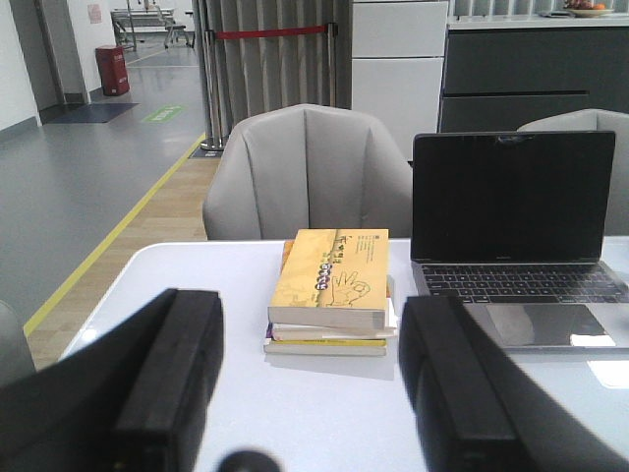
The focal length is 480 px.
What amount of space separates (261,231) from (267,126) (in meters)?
0.243

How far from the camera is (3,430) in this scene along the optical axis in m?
0.062

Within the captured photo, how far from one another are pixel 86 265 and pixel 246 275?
73.59 inches

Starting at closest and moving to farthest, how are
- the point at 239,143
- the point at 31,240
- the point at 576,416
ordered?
the point at 576,416 → the point at 239,143 → the point at 31,240

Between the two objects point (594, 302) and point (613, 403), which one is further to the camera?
point (594, 302)

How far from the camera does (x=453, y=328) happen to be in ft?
0.316

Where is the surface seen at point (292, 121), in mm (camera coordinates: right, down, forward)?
(-53, -216, 1122)

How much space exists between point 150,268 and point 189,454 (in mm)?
764

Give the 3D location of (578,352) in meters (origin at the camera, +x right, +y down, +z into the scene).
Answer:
(0.323, 0.170, 0.597)

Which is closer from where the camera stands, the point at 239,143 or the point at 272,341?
the point at 272,341

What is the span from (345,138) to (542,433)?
106.4 cm

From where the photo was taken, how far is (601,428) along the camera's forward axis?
49.7 cm

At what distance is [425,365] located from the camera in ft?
0.295

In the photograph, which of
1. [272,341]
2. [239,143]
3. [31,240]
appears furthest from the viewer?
[31,240]

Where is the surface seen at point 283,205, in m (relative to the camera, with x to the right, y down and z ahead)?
(-0.075, -0.021, 1.131)

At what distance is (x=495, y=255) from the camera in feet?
2.558

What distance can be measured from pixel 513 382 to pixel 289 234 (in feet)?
3.522

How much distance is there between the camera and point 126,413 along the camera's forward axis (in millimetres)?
76

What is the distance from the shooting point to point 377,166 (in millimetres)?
1082

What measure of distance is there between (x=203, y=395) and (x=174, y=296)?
0.94 inches

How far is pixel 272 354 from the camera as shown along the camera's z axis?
0.611 meters

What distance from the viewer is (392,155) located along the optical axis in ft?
3.544
